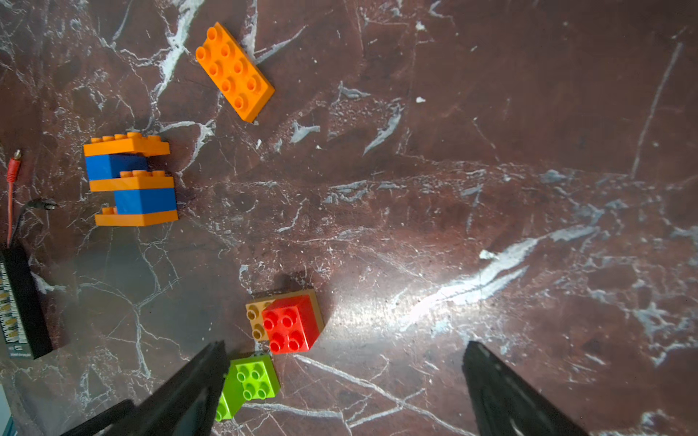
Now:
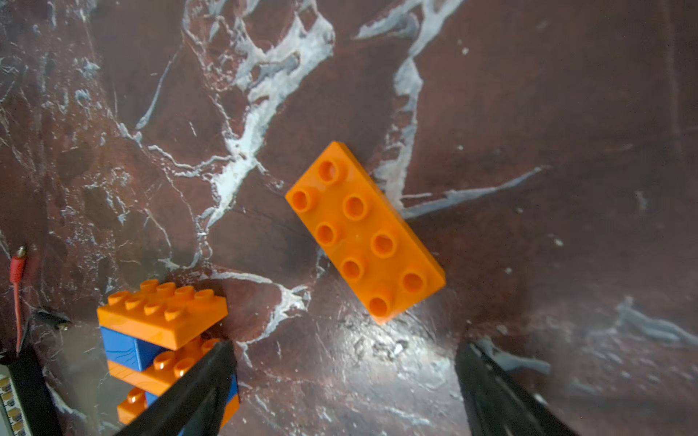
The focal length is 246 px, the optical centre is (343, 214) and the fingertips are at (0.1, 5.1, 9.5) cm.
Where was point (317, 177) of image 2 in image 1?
[207, 39]
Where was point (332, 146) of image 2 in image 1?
[216, 24]
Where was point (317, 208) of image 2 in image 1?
[208, 55]
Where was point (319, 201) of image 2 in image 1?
[209, 52]
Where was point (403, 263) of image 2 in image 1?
[246, 75]
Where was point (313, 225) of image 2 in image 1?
[207, 66]
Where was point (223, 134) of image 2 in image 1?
[166, 34]
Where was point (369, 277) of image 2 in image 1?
[233, 88]
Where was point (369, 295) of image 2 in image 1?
[234, 97]
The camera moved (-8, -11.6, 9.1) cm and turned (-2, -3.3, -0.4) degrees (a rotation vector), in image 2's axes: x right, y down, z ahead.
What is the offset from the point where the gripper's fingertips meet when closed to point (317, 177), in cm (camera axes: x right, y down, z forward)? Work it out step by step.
Same point in image 1: (207, 39)
Lens distortion: small, but non-square pixels can throw off triangulation
Depth by eye ≈ 9.4 cm
Right of the camera = (x - centre x) × depth / focal length = (317 - 343) × 9.4 / 246 = -1.0 cm
Down from the camera = (y - centre y) × depth / focal length = (177 - 214) × 9.4 / 246 = -1.4 cm
Offset = (right, down, depth) - fingertips = (-1.0, -1.4, 9.4) - (0.1, 5.1, 9.5) = (-1.1, -6.5, -0.1) cm
Would the fingertips close on that exact spot? no
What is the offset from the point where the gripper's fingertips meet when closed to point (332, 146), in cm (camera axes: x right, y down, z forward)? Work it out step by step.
Same point in image 1: (216, 24)
Lens distortion: small, but non-square pixels can throw off triangulation
Depth by eye ≈ 9.3 cm
Right of the camera ≈ -0.4 cm
Down from the camera ≈ -2.4 cm
Offset = (right, down, depth) - fingertips = (-0.4, -2.4, 9.3) - (0.1, 5.1, 9.5) = (-0.5, -7.5, -0.2) cm
Would the fingertips close on that exact spot? no
